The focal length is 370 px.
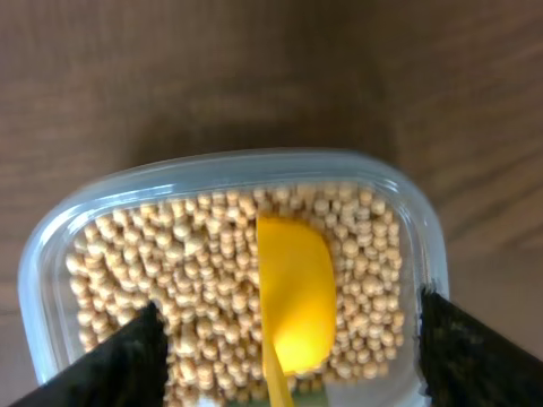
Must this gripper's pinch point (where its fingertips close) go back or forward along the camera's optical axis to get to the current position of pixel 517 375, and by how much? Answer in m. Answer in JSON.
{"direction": "back", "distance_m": 0.036}

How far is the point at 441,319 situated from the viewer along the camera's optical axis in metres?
0.08

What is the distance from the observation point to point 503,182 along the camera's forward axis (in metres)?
0.21

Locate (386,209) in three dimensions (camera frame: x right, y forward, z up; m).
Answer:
(0.047, 0.148, -0.003)

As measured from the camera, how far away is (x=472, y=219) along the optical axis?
21.0 centimetres

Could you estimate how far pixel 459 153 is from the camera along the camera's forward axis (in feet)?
0.67

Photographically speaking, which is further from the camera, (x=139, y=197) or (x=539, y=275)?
(x=539, y=275)

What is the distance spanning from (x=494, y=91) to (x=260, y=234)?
15.9 centimetres

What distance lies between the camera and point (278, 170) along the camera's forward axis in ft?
0.45

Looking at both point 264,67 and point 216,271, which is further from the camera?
point 264,67

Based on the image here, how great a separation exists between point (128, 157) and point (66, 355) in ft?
0.33

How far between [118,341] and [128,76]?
15.9 centimetres

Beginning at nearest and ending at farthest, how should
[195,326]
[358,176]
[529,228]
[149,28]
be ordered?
[358,176] < [195,326] < [149,28] < [529,228]

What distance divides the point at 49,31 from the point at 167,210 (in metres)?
0.12

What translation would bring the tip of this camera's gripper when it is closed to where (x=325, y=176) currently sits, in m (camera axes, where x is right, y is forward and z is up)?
(0.018, 0.042, 0.044)

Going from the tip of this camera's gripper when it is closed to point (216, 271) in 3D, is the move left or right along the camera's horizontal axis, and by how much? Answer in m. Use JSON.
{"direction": "left", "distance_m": 0.026}

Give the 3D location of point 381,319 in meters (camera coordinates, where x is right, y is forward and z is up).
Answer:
(0.049, 0.160, -0.051)

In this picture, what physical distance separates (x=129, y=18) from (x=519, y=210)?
24.1 cm

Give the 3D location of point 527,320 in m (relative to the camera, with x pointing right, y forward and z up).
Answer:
(0.158, 0.220, -0.072)

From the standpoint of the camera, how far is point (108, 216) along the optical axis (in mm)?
147

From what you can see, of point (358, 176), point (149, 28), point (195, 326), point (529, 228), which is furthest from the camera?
point (529, 228)

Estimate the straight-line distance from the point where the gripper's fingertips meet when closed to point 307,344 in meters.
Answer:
0.05

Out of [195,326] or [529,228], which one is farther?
[529,228]

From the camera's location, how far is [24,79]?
0.19 m

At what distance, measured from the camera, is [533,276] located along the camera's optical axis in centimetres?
21.6

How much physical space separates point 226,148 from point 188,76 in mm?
43

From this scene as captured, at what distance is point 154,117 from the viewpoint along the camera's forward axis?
7.78 inches
